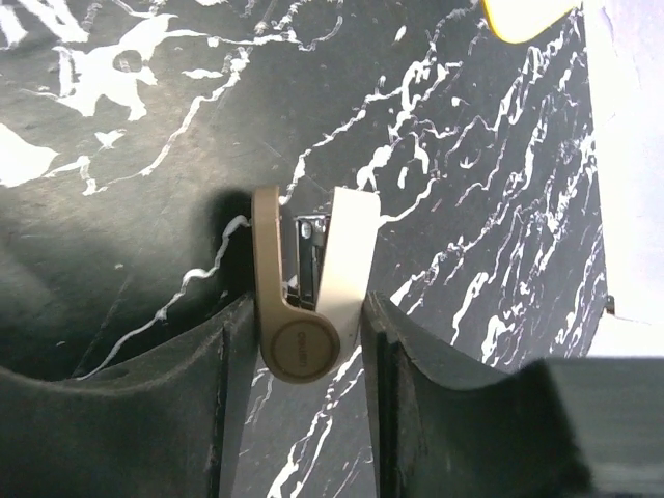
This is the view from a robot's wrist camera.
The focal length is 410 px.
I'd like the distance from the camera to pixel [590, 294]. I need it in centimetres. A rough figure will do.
about 50 cm
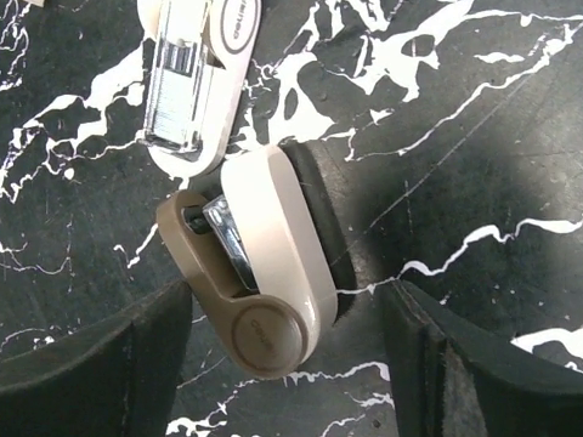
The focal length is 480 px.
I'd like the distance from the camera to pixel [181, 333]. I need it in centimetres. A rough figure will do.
about 14 cm
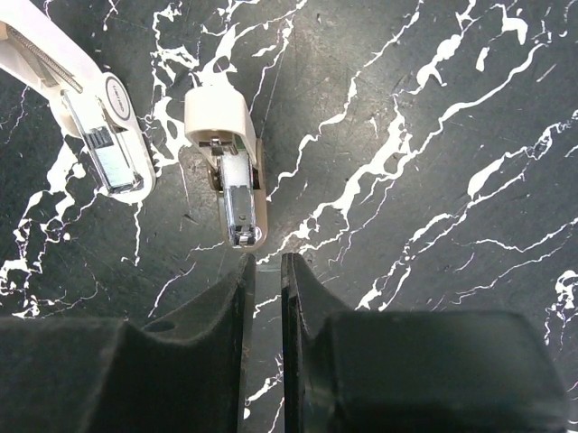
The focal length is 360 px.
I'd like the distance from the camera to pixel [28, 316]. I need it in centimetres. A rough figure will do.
about 23 cm
